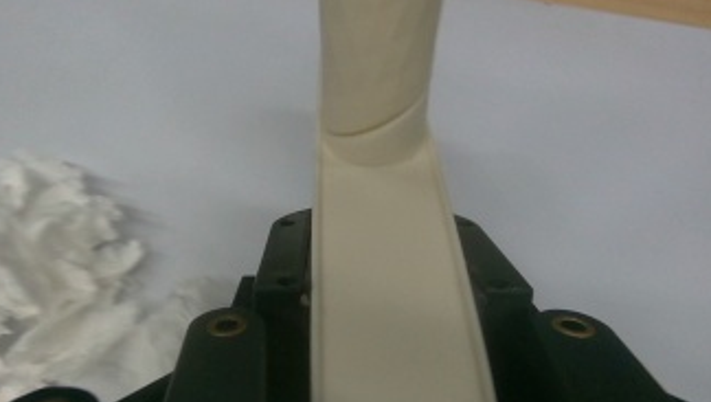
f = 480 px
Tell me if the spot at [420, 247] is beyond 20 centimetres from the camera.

nope

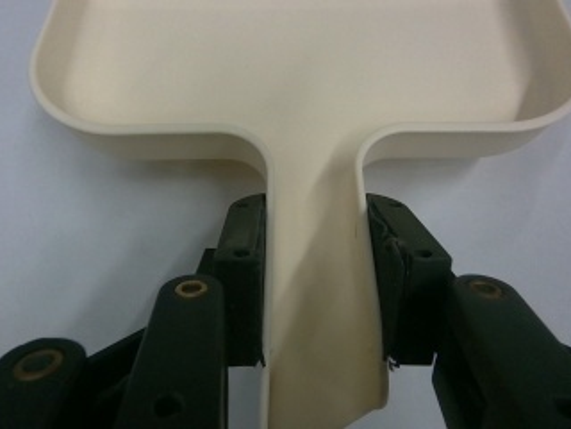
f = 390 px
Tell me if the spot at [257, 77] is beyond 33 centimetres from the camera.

nope

